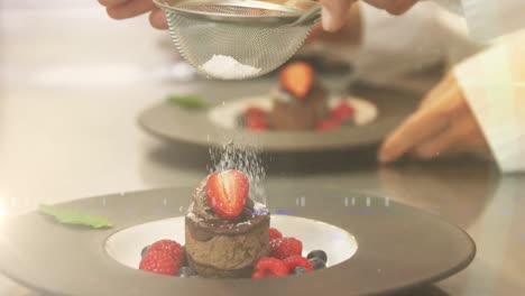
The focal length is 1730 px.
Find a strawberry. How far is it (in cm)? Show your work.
Pixel: (227, 193)
Endpoints: (226, 219), (230, 169)
Span in the image = √((230 - 226)² + (219 - 169)²) = 50 px
True span ≈ 3.2 cm
Distance = focal length · true span / span in the image = 1730 · 3.2 / 50 = 110.7 cm
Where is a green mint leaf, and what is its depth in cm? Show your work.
Pixel: (75, 216)
Endpoints: (39, 209), (111, 224)
Span in the image = √((111 - 39)² + (224 - 209)²) = 74 px
True span ≈ 4.9 cm
Distance = focal length · true span / span in the image = 1730 · 4.9 / 74 = 114.6 cm
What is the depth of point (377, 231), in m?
1.128
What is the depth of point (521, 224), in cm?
123.3
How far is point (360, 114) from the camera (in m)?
1.552
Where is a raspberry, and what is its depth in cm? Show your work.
Pixel: (159, 264)
Endpoints: (140, 260), (180, 266)
Span in the image = √((180 - 140)² + (266 - 260)²) = 40 px
True span ≈ 2.5 cm
Distance = focal length · true span / span in the image = 1730 · 2.5 / 40 = 108.1 cm
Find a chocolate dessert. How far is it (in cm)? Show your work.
Pixel: (226, 228)
Endpoints: (226, 277), (227, 170)
Span in the image = √((227 - 226)² + (277 - 170)²) = 107 px
True span ≈ 6.8 cm
Distance = focal length · true span / span in the image = 1730 · 6.8 / 107 = 109.9 cm
